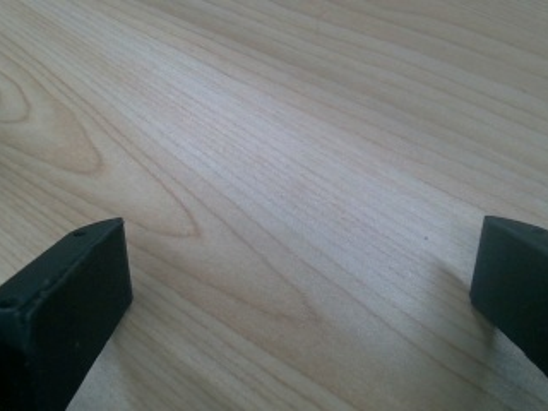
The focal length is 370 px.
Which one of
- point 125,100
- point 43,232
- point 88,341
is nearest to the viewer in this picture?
point 88,341

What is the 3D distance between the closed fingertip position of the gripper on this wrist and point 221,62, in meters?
0.058

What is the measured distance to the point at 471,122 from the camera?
111 millimetres

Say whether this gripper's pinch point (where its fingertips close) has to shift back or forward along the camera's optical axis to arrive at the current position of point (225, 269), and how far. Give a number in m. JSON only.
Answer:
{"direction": "back", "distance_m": 0.025}

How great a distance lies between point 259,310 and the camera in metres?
0.083

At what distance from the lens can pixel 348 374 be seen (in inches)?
3.06

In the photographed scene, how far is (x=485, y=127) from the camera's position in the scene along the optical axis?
0.110 meters

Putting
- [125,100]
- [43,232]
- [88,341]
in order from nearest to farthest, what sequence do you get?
[88,341] < [43,232] < [125,100]

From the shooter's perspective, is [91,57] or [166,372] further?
[91,57]

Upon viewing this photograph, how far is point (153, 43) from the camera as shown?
0.405 ft

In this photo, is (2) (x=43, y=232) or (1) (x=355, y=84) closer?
(2) (x=43, y=232)

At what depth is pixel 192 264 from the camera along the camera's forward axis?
3.45 inches

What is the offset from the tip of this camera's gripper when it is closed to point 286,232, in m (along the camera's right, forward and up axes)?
(-0.002, -0.020, 0.000)

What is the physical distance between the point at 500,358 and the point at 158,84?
0.115 metres

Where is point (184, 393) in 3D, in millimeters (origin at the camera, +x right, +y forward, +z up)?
(-18, 75, -38)

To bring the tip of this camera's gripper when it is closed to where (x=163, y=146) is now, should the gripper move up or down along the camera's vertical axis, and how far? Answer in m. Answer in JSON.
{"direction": "up", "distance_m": 0.023}

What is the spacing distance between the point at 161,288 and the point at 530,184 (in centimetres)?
9.9

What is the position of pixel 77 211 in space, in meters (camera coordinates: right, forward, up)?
(-0.050, 0.093, -0.002)

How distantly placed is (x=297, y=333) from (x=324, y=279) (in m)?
0.014

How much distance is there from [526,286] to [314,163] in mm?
56

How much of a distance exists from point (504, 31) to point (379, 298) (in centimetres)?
10.9

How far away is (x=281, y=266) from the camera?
3.48 inches

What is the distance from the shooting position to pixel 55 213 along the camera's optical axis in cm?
9.3

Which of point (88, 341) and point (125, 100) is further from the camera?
point (125, 100)

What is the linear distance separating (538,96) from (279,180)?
8.6cm

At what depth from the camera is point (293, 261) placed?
0.089 metres

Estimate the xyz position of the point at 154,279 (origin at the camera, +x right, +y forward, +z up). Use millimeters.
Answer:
(-28, 86, -17)
